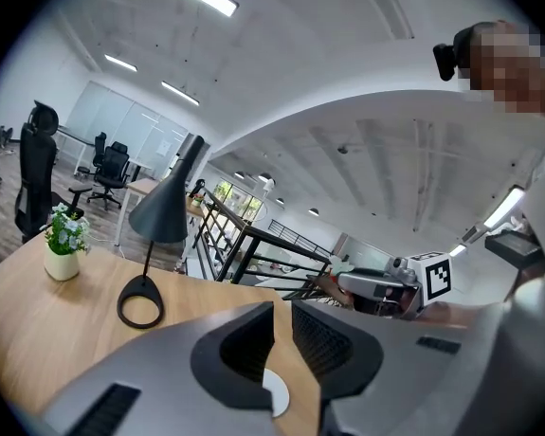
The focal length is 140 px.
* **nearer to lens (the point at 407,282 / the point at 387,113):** point at 407,282
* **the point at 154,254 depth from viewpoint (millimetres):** 1597
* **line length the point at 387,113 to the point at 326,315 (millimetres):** 1193
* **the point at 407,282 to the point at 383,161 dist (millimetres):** 3442
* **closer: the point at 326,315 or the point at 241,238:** point at 326,315
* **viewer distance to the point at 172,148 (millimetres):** 3979
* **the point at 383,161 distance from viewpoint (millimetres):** 2491
